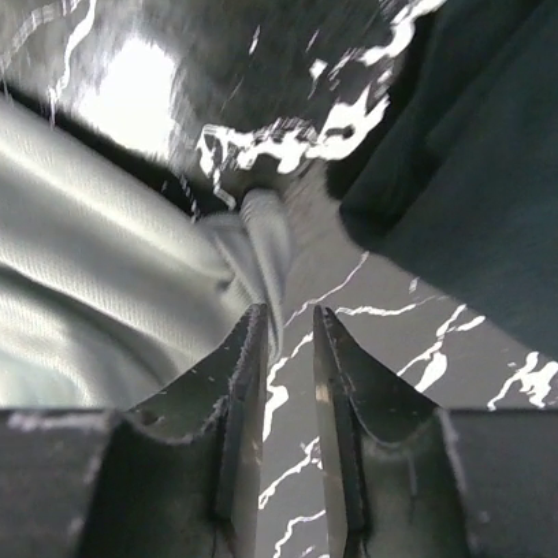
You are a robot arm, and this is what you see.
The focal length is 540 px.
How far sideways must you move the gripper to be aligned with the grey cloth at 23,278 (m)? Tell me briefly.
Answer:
Best guess: 0.090 m to the left.
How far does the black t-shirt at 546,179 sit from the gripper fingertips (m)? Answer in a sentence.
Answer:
It's 0.090 m.
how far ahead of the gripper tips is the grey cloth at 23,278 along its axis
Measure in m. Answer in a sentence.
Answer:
That'd be 0.026 m.
